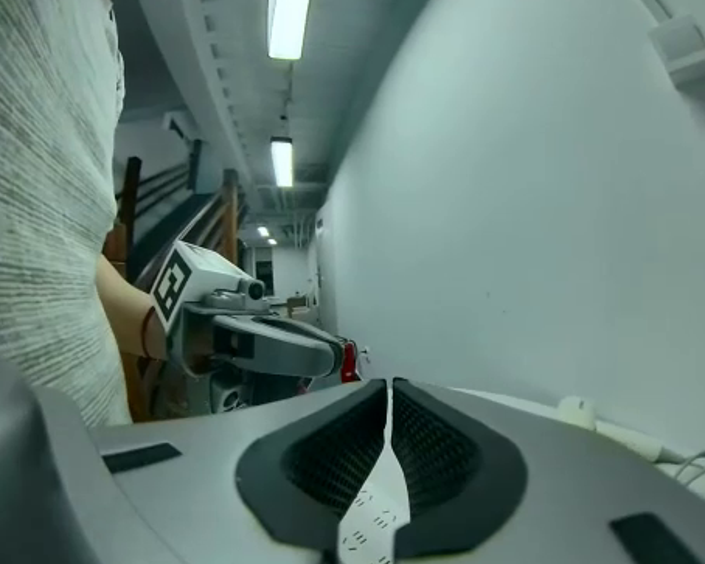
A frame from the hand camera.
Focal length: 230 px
Prompt: Is pixel column 536, row 370 at less than 3 feet from the camera?
(a) Yes
(b) No
Response: (a)

Prompt: Need depth of pixel column 201, row 101 from the camera.
(a) 2.4 feet
(b) 7.8 feet
(c) 4.3 feet
(d) 1.3 feet
Response: (c)

Prompt: How far away from the viewer does pixel column 302, row 184 sit?
(a) 17.2 feet
(b) 29.3 feet
(c) 10.1 feet
Response: (c)

